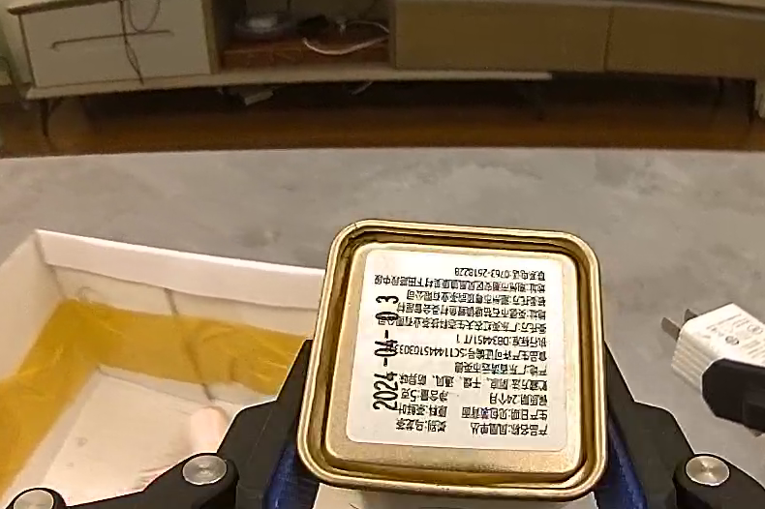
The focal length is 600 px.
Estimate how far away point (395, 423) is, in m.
0.09
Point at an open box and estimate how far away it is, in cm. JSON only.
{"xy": [149, 261], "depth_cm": 27.7}
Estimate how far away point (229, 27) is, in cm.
158.4
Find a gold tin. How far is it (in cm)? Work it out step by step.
Position in the image: (451, 362)
Edge pixels: (310, 352), (603, 370)
Size in the image = √((603 − 310)² + (370 − 352)²) = 294 px
True size ≈ 4.6 cm
Depth = focal length × true size / size in the image = 600 × 4.6 / 294 = 9.4 cm
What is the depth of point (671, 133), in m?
1.68
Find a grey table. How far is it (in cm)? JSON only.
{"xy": [650, 198], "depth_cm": 55.6}
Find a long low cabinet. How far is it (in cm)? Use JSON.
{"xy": [397, 25], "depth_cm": 147.5}
